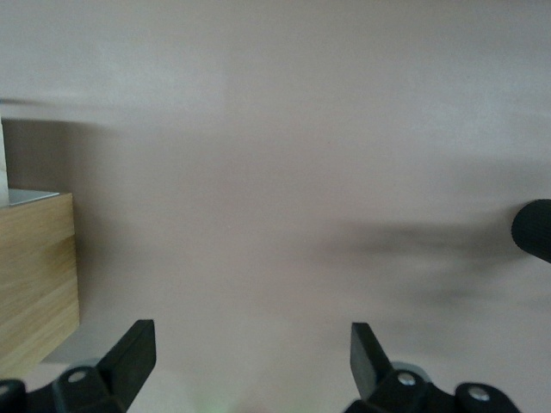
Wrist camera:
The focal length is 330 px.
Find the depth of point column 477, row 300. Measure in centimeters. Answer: The z-distance from the camera to point column 477, row 300 is 57.7 centimeters.
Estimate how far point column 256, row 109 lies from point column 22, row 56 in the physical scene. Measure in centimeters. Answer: Measured in 3D, the distance from point column 22, row 56 to point column 256, row 109 is 38.4 centimeters.
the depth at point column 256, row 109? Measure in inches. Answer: The z-distance from the camera to point column 256, row 109 is 20.9 inches.
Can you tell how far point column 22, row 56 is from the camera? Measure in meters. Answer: Point column 22, row 56 lies at roughly 0.527 meters from the camera.
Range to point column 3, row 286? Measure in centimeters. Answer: Looking through the camera, point column 3, row 286 is about 43.6 centimeters away.
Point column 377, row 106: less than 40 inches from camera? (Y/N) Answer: Y
